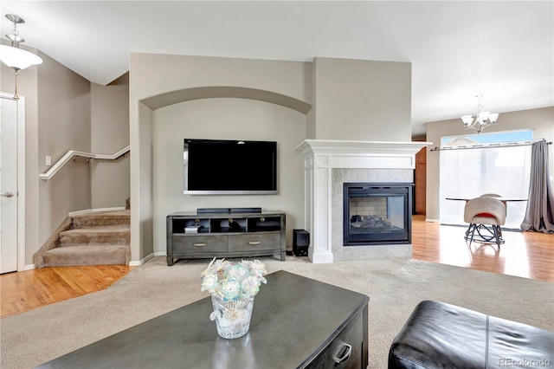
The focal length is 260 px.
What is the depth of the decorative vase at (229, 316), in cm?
100.3
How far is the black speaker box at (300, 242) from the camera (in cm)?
359.8
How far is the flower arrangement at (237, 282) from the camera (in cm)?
101.0
